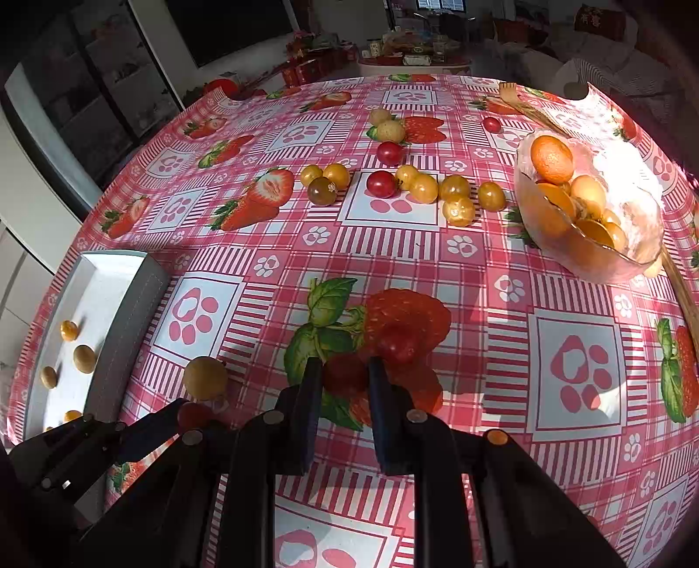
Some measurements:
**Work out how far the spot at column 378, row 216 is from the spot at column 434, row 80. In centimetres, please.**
37.4

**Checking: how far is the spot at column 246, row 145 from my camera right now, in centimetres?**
30.8

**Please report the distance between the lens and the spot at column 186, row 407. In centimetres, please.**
12.0

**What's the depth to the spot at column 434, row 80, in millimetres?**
329

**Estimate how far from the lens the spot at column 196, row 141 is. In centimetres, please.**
38.1

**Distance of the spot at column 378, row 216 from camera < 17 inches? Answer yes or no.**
Yes.

